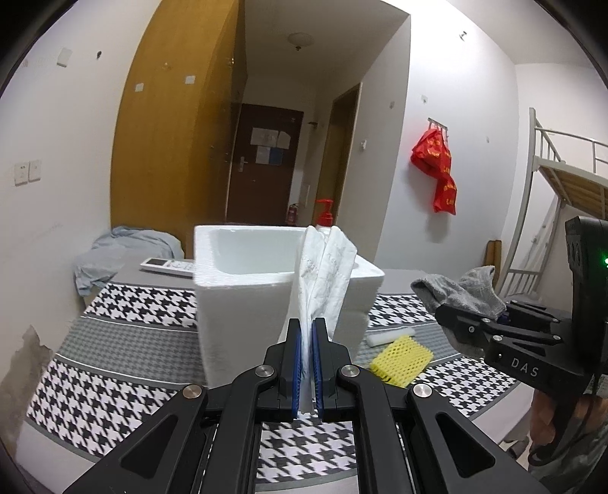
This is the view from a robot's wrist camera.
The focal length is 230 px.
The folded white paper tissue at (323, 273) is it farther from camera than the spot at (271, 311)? No.
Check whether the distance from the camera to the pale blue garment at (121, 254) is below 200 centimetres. Yes.
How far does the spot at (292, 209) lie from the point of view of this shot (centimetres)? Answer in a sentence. The spot at (292, 209) sits 383.8 centimetres from the camera.
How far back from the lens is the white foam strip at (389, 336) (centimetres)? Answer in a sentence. The estimated depth of the white foam strip at (389, 336) from the camera is 37.8 centimetres.
